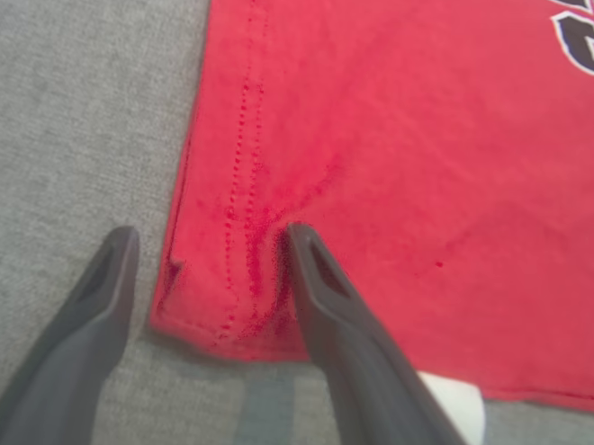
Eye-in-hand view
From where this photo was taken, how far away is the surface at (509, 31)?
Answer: 17.9 centimetres.
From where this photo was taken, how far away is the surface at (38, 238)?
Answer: 8.8 centimetres.
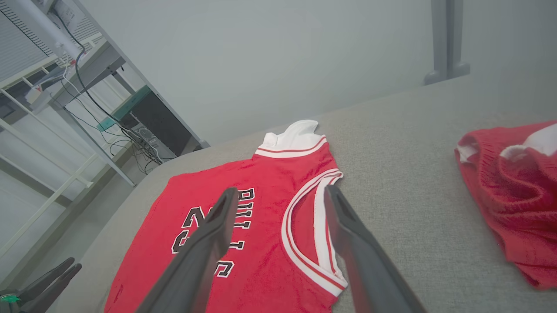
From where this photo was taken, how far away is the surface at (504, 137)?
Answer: 20.0 centimetres.
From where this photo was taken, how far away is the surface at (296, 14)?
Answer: 55.2 centimetres.
